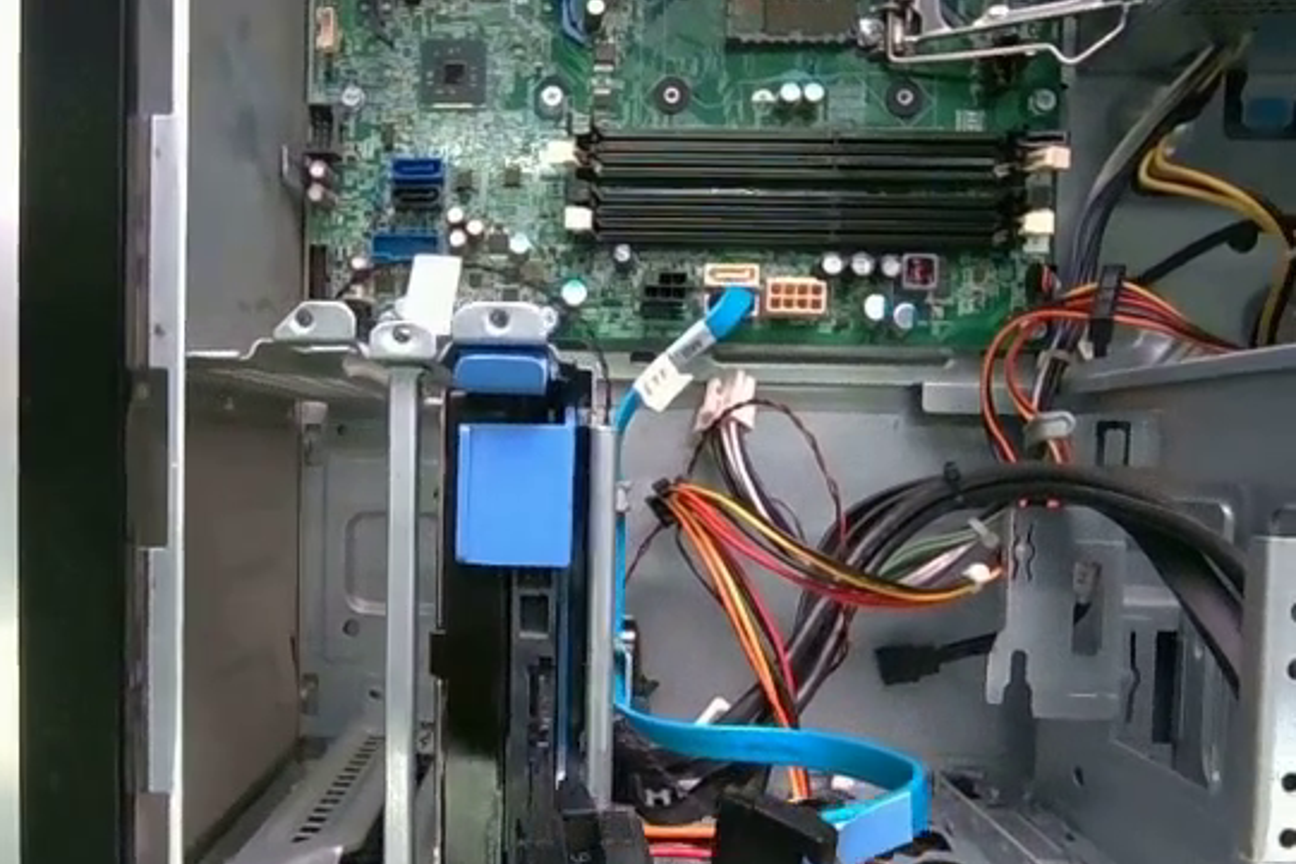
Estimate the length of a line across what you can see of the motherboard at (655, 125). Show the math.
Physical size ≈ 24.0 cm
Opposite edges: (312, 125), (1062, 125)
Apparent size = 1062 − 312 = 750 px
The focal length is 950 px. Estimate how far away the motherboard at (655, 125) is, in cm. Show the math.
Distance from the camera = focal length × physical size ÷ apparent size = 950 × 24.0 ÷ 750 = 30.4 cm
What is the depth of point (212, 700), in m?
0.239
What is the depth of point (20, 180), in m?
0.162
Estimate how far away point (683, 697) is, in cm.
32.5
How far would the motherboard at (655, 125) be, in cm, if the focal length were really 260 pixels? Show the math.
Distance from the camera = focal length × physical size ÷ apparent size = 260 × 24.0 ÷ 750 = 8.3 cm
